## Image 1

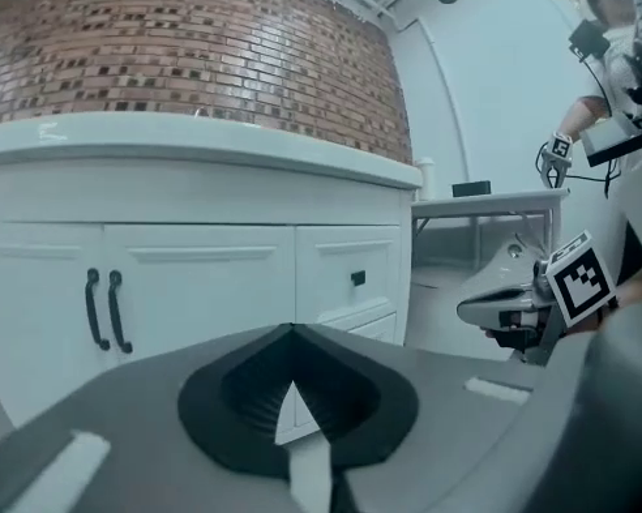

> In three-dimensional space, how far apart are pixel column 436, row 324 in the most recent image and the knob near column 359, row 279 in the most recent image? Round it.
roughly 24 inches
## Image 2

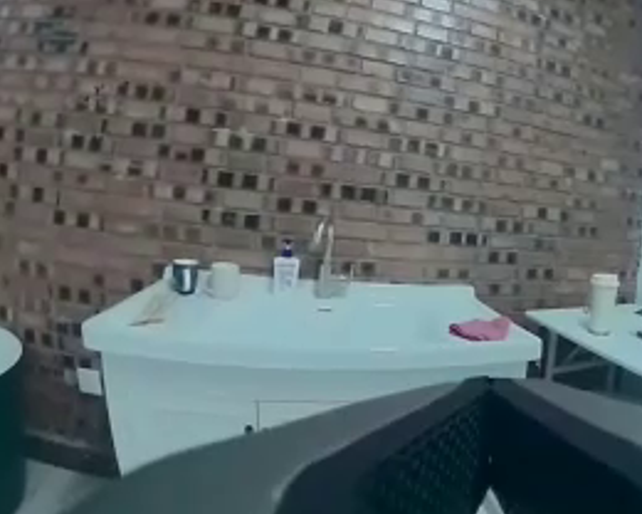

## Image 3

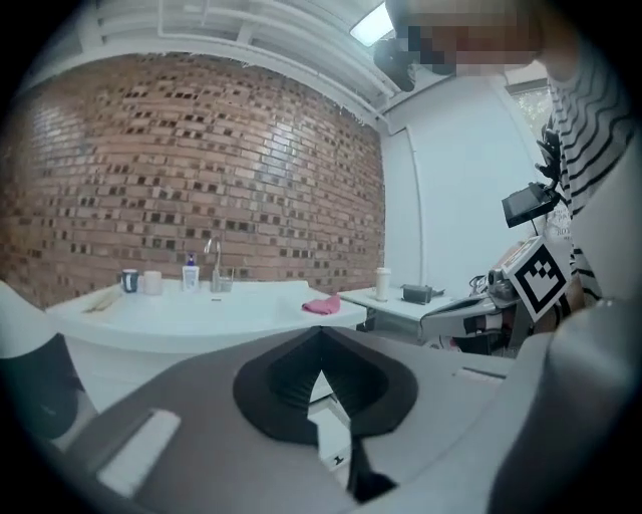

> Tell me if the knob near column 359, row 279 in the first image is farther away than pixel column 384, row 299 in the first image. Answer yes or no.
no
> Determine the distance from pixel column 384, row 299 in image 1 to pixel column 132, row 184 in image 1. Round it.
roughly 21 inches
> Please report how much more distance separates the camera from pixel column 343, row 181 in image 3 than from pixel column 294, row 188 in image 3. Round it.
roughly 9 inches
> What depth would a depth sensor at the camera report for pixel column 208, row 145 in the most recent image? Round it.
roughly 24 inches
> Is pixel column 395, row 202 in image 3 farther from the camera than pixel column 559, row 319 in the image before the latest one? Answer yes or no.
yes
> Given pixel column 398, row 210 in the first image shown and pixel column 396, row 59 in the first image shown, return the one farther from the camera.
pixel column 396, row 59 in the first image shown
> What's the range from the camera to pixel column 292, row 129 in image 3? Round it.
roughly 35 inches
